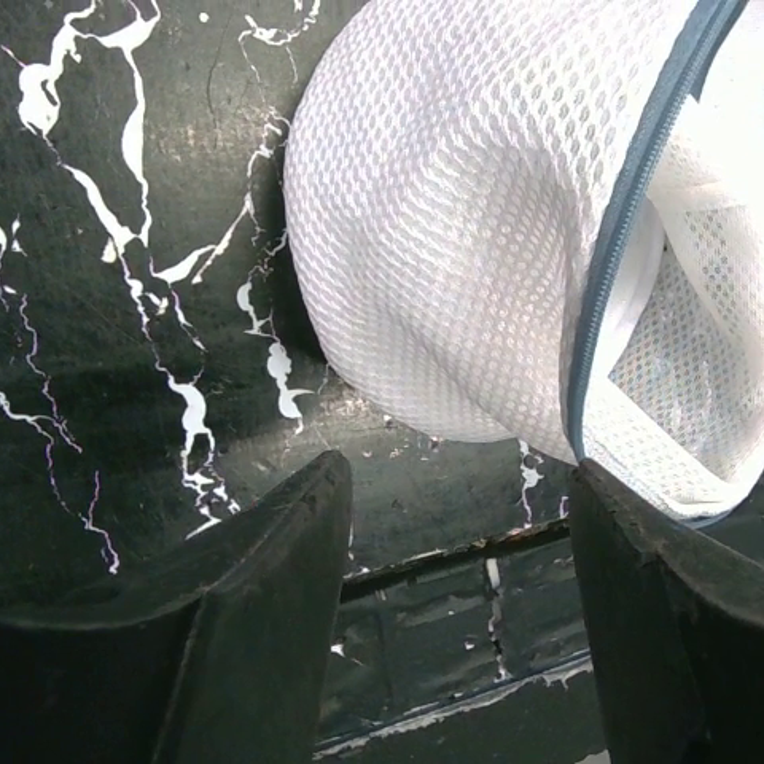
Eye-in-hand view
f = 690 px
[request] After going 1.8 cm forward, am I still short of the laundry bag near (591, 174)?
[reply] yes
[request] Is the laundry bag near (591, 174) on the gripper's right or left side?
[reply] Right, judging by the image.
